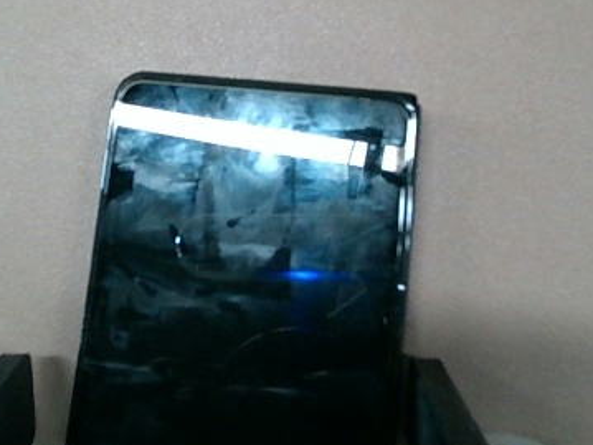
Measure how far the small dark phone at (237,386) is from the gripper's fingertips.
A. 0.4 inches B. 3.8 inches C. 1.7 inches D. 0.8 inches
D.
